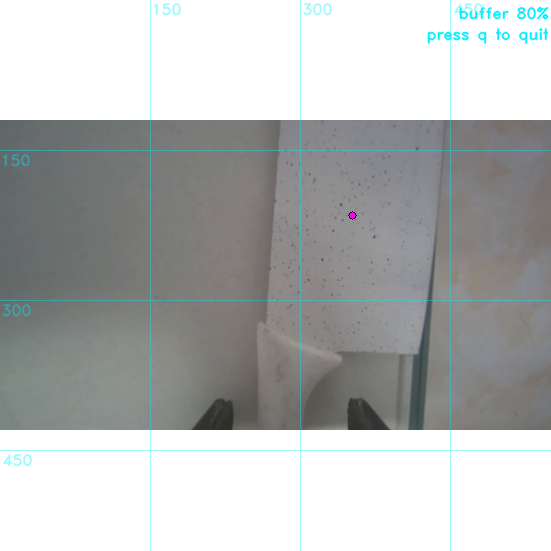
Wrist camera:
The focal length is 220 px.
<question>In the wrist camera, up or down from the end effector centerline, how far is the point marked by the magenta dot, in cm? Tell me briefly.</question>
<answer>6.6 centimetres up in the wrist view.</answer>
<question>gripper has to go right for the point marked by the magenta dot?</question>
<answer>yes</answer>
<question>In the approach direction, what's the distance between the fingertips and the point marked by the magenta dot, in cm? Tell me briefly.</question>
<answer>2.8 centimetres along the approach axis.</answer>
